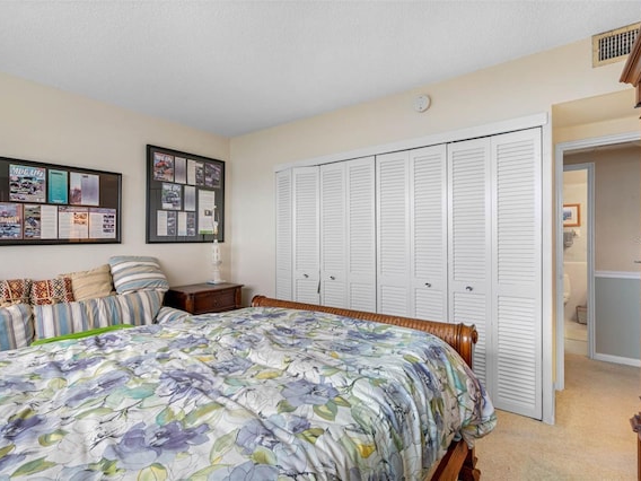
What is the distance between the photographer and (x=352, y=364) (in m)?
1.30

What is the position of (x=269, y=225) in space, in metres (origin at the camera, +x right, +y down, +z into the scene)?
(-0.61, -0.18, 4.03)

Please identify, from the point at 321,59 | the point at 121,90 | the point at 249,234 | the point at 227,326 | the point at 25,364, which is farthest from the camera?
the point at 249,234

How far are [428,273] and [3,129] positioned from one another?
3.57 m

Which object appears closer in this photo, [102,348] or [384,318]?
[102,348]

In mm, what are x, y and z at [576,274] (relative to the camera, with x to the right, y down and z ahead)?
(3527, 475, 4757)

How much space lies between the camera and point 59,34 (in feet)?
6.94

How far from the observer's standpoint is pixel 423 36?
7.32 feet

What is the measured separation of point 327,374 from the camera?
1.20 meters

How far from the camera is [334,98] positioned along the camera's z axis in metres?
3.19

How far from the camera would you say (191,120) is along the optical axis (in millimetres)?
3665

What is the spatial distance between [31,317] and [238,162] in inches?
106

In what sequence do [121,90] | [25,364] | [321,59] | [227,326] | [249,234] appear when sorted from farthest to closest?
1. [249,234]
2. [121,90]
3. [321,59]
4. [227,326]
5. [25,364]

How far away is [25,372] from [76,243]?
2.00 m

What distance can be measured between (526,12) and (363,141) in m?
1.55

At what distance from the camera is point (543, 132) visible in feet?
8.03

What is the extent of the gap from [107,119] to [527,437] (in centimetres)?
428

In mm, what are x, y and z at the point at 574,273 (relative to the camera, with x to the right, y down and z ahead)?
(3515, 460, 4761)

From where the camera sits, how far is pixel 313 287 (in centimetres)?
364

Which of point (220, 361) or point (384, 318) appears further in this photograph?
point (384, 318)

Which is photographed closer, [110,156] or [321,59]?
[321,59]

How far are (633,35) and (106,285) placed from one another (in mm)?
4227

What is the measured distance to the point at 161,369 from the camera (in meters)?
1.29
